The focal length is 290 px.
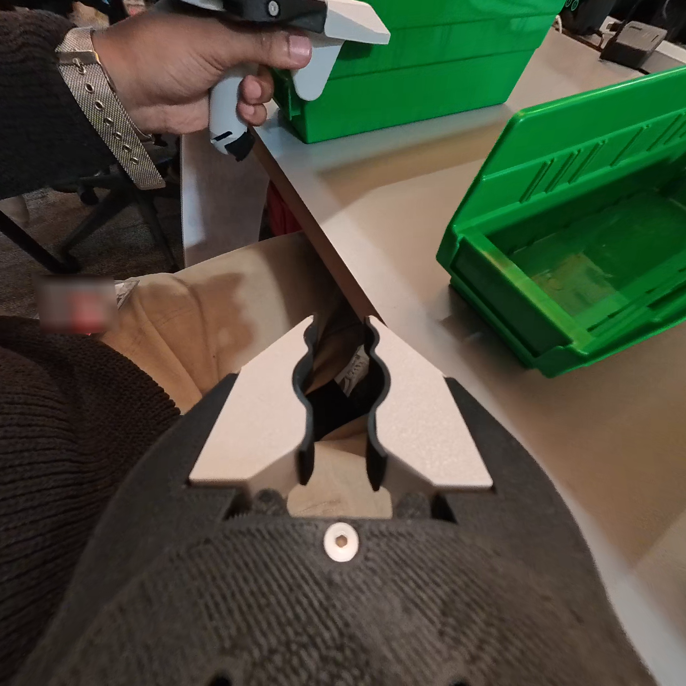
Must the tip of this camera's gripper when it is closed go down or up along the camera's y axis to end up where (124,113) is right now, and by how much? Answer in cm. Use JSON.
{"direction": "up", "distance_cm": 14.6}

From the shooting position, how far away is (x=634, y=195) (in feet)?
0.90

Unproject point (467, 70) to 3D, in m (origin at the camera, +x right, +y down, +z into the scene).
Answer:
(0.121, -0.265, 0.280)

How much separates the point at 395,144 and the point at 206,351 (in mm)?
279

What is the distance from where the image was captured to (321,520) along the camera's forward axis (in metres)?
0.05

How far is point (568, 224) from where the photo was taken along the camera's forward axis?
245 mm

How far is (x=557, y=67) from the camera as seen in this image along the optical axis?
1.365 feet

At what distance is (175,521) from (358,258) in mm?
194

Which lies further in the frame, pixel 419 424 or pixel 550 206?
pixel 550 206

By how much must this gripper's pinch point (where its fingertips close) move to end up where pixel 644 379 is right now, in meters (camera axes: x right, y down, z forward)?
(0.193, 0.038, 0.031)

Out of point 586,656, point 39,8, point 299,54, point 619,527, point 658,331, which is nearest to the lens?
point 586,656

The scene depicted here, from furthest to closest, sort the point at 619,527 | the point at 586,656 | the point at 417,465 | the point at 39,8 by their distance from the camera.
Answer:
the point at 39,8 → the point at 619,527 → the point at 417,465 → the point at 586,656

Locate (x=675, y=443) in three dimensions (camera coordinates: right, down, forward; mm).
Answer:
(191, 58, 166)

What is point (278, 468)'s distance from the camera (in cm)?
6.7

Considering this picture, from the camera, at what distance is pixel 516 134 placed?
0.13m

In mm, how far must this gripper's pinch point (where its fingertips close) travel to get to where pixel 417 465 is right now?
98

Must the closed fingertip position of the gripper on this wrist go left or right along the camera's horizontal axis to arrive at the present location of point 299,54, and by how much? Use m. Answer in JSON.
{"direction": "left", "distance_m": 0.030}

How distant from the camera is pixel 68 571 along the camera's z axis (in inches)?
4.83

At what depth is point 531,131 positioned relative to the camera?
0.440 ft

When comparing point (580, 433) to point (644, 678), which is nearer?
point (644, 678)

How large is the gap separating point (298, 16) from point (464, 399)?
0.800 feet

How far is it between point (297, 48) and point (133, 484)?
268mm

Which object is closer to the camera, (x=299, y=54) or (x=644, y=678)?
(x=644, y=678)

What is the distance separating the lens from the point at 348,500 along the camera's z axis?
22.1 centimetres

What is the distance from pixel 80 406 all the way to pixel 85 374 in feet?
0.08

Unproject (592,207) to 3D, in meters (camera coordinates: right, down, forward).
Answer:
(0.212, -0.115, 0.244)

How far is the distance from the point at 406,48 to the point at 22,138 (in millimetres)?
292
